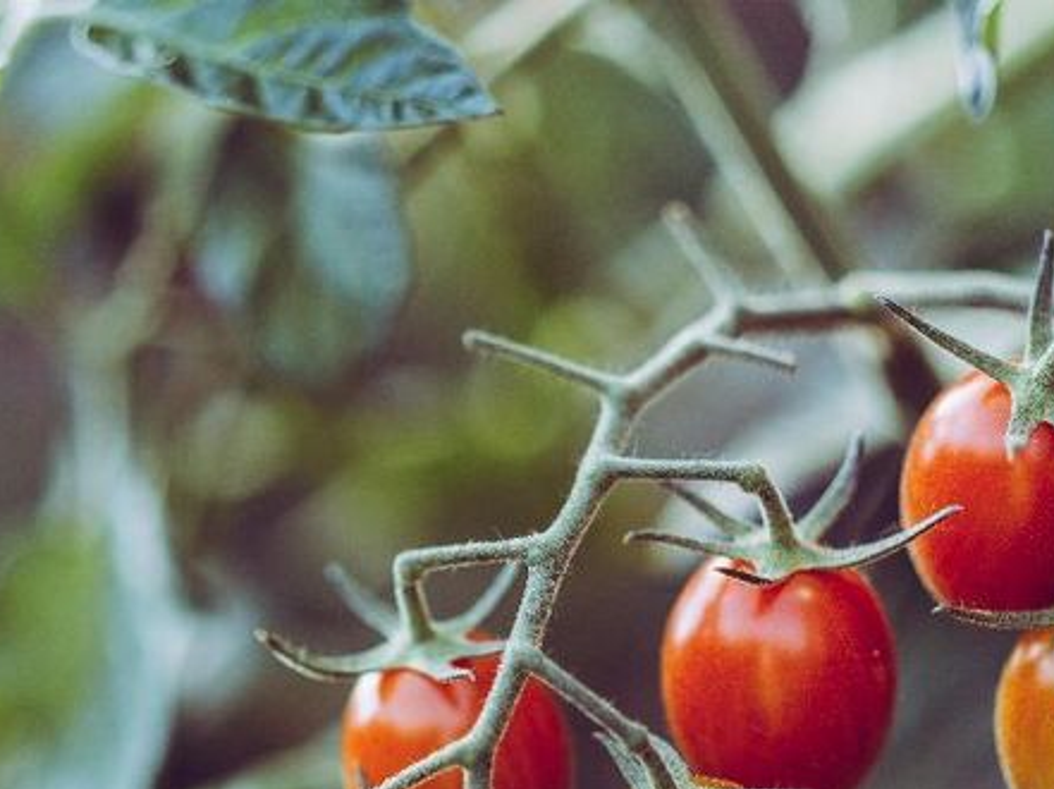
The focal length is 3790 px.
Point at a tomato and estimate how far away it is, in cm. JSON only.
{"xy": [780, 680], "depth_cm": 43.6}
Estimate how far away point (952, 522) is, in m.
0.427
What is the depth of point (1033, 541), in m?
0.424
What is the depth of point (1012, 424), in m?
0.416
